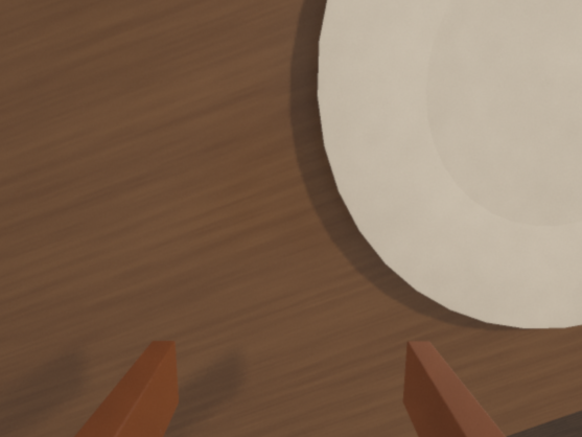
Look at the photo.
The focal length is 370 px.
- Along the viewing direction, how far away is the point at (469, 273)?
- ~185 millimetres
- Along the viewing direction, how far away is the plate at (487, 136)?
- ~179 millimetres
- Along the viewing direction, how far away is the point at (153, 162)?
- ~178 millimetres
